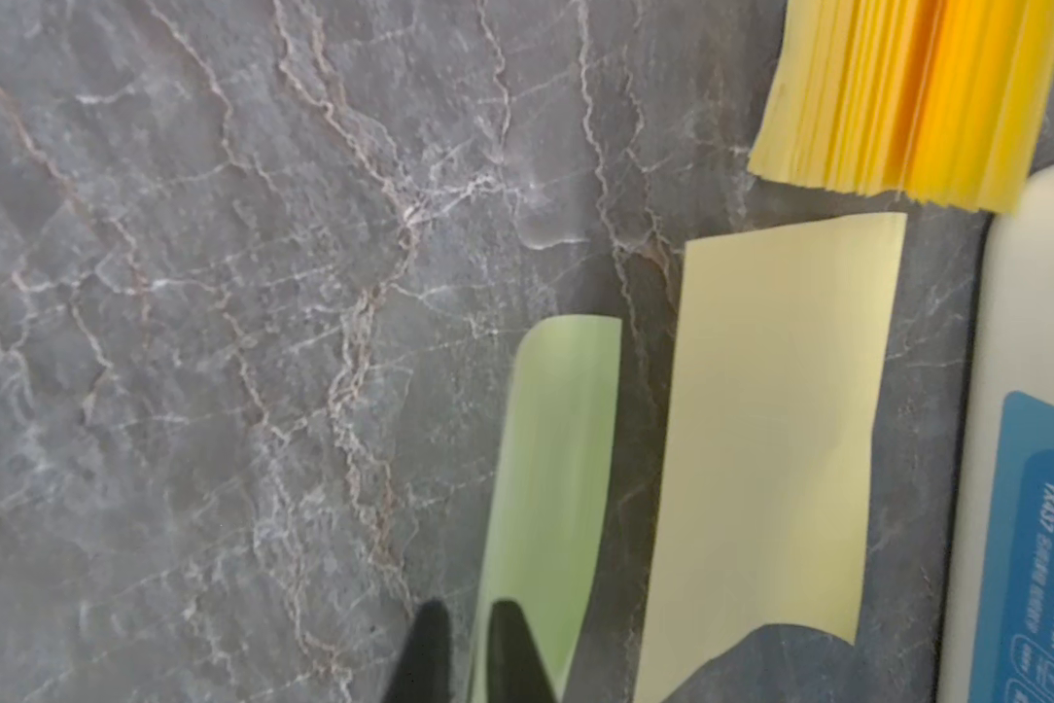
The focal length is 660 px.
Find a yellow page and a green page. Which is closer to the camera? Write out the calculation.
Yellow page: at (773, 428), depth ≈ 15.8 cm
Green page: at (553, 466), depth ≈ 13.5 cm
Depths: 13.5 < 15.8
Closer to the camera: green page
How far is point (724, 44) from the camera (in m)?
0.137
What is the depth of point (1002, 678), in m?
0.168
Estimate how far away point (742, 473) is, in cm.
15.7
